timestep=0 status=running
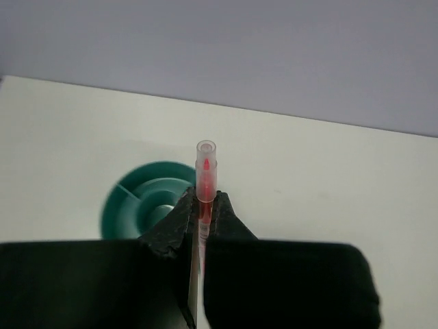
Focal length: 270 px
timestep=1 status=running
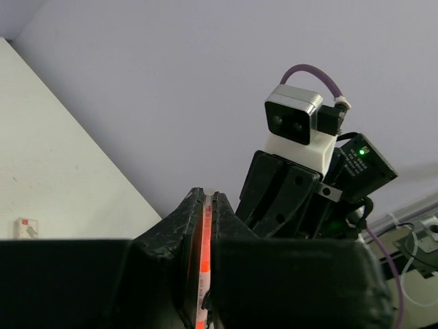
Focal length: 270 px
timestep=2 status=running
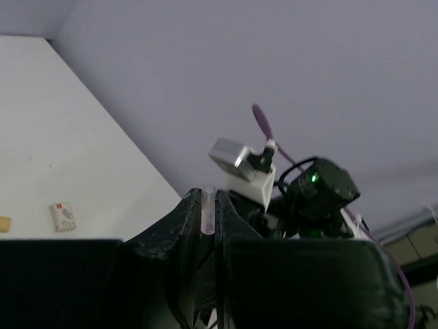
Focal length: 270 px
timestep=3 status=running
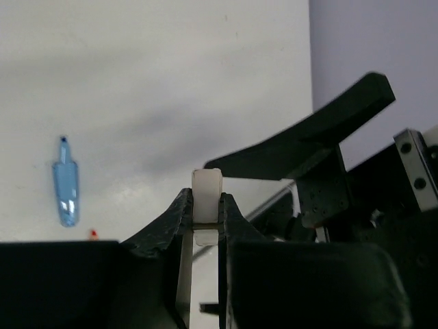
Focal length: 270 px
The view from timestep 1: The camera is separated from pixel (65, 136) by 65.4 cm.
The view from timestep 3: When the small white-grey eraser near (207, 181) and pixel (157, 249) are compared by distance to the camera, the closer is pixel (157, 249).
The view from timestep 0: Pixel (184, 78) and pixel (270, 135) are 17.7 cm apart.
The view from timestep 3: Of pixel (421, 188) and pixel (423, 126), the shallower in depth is pixel (421, 188).
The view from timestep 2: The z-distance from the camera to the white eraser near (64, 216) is 49.6 cm.
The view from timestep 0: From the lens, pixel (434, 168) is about 49.3 cm away.
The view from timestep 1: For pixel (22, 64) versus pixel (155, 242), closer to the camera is pixel (155, 242).
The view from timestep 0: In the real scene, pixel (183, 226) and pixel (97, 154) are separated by 39.2 cm, point to point.
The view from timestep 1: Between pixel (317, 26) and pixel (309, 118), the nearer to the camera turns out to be pixel (309, 118).
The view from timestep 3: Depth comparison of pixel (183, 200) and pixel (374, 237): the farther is pixel (374, 237).
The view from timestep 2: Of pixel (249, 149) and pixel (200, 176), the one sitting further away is pixel (200, 176).
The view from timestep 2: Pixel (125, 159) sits 72.7 cm from the camera.
